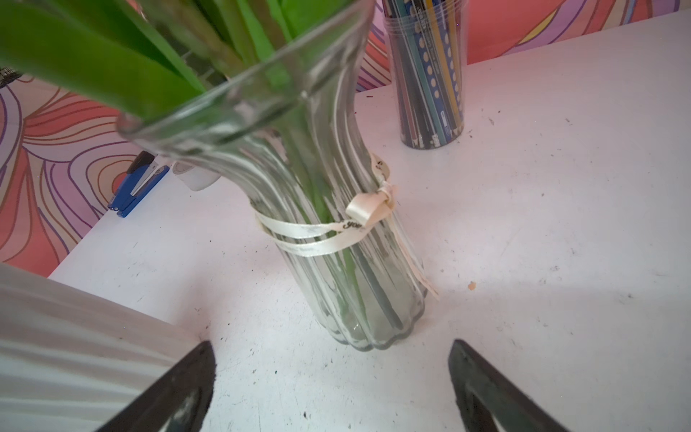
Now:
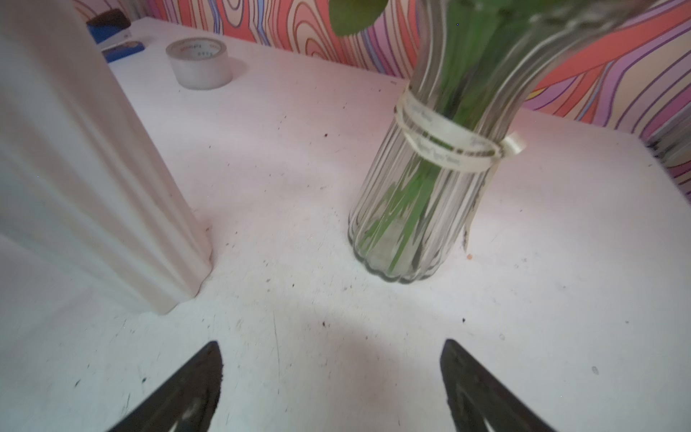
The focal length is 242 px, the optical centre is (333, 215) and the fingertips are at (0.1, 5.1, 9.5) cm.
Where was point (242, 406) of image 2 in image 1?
out of view
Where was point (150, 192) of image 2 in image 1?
[90, 349]
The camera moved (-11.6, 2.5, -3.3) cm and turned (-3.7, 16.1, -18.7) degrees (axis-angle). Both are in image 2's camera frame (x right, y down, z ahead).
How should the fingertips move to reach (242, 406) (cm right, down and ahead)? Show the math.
In image 1: out of view, so can't triangulate
Depth by eye ≈ 17.9 cm
Right of the camera ≈ -6.7 cm
Down from the camera ≈ 13.2 cm
Offset = (right, down, depth) − fingertips = (-6.7, 13.2, 17.9) − (0.1, 5.1, 9.5) = (-6.8, 8.1, 8.4) cm
Between the fingers? no
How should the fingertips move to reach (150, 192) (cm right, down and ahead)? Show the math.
In image 1: (90, 349)
Lens distortion: small
With the camera's turn undone = (90, 349) rotated by (3.7, -16.1, 18.7) degrees = (-145, 253)
Parallax in x = -145 − 150 = -295 px
Pixels from centre = -145 − 333 = -478 px
Depth = (focal length × move right − pixels from centre × move ahead) ÷ parallax = (242 × (-11.6) − (-478) × (-3.3)) ÷ (-295) = (-2807.2 − 1577.4) ÷ (-295) = -4384.6 ÷ (-295) = 14.9 cm
Right of the camera = (x − centre x) × depth ÷ focal length = (150 − 333) × 14.9 ÷ 242 = -11.3 cm
Down from the camera = (y − centre y) × depth ÷ focal length = (192 − 215) × 14.9 ÷ 242 = -1.4 cm
Offset = (right, down, depth) − fingertips = (-11.3, -1.4, 14.9) − (0.1, 5.1, 9.5) = (-11.4, -6.5, 5.4) cm
Between the fingers? no
